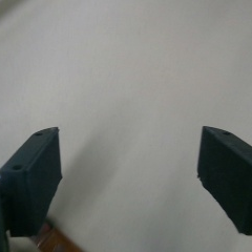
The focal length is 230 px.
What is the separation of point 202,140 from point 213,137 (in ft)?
0.04

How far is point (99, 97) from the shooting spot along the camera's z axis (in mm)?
167

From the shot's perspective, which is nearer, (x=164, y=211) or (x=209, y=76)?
(x=164, y=211)

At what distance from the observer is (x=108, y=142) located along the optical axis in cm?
15.9

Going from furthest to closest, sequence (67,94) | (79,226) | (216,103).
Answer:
(216,103)
(67,94)
(79,226)

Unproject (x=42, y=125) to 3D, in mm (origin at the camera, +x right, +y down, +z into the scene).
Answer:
(-56, 0, 150)

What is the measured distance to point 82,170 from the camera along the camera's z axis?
0.487 ft

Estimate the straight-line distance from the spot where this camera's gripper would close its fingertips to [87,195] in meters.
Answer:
0.06

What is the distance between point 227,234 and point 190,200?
35mm

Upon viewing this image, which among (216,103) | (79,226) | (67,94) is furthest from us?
(216,103)

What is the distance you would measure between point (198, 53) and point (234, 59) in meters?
0.04

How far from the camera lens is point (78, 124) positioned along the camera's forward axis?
0.514ft

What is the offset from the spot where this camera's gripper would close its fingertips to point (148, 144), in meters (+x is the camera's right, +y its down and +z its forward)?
(0.013, 0.006, 0.052)

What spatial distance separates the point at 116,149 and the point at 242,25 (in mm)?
178

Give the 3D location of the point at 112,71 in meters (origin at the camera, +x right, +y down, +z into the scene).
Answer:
(-0.010, -0.043, 0.176)

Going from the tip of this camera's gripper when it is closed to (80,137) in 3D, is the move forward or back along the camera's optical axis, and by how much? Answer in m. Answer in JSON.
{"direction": "forward", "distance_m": 0.040}

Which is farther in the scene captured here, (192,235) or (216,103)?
(216,103)

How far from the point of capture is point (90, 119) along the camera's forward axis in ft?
0.53

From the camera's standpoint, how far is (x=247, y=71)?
0.21 m

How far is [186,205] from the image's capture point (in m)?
0.16

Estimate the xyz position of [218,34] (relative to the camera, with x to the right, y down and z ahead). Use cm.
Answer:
(8.6, -8.5, 21.6)

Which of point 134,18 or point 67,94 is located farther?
point 134,18

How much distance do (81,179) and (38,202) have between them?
0.08 m

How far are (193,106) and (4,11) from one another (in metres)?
0.16

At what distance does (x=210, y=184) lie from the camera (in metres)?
0.10

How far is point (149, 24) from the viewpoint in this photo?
198 millimetres

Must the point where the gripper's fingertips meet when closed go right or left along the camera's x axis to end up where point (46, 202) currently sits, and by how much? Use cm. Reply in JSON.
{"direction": "left", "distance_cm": 3.1}
